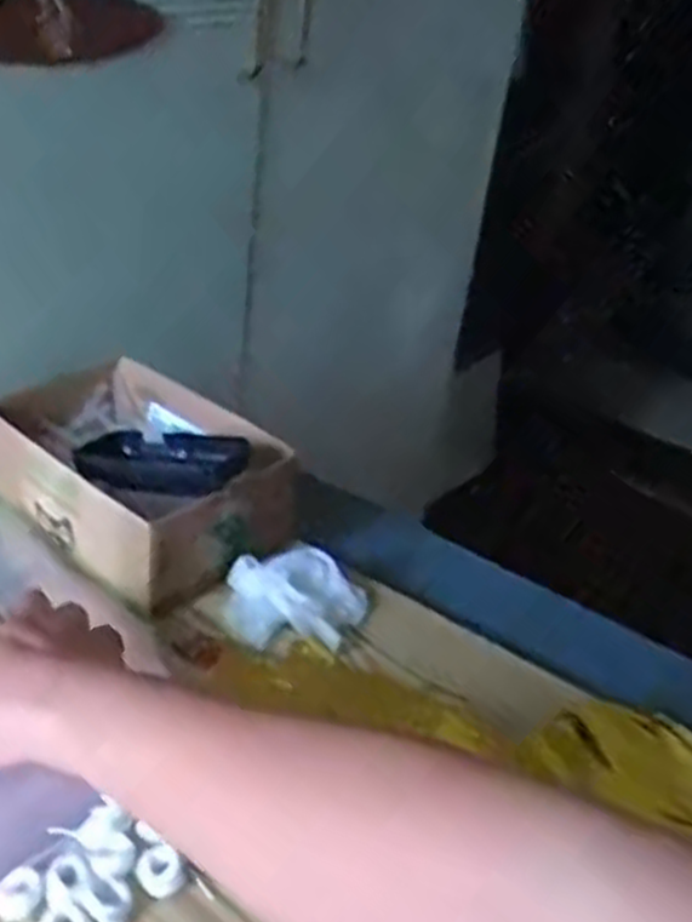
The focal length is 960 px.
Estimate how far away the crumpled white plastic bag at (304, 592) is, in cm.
58.6
